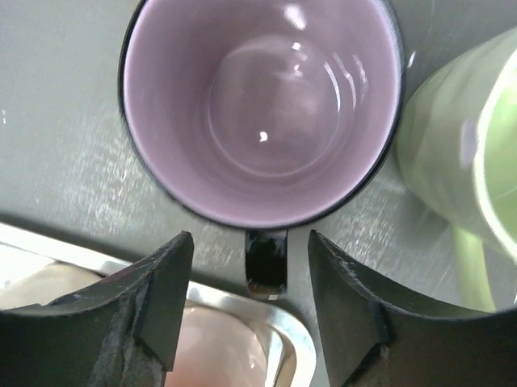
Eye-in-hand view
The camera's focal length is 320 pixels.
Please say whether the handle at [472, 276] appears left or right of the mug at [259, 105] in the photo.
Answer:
right
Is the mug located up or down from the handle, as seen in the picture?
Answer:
up
